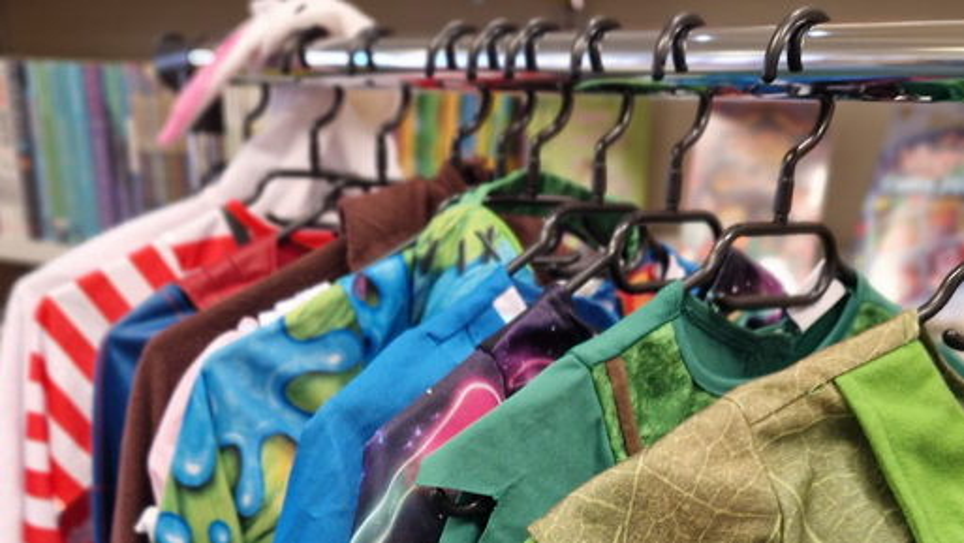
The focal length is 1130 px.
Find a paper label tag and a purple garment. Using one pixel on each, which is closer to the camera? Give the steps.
Paper label tag: at (818, 307), depth ≈ 75.3 cm
Purple garment: at (453, 416), depth ≈ 59.6 cm
Compare the depths: 59.6 < 75.3
Answer: purple garment
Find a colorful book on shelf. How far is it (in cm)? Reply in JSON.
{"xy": [51, 151], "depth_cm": 154.3}
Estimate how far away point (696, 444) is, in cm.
54.0
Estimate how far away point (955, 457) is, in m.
0.565
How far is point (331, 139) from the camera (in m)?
1.058
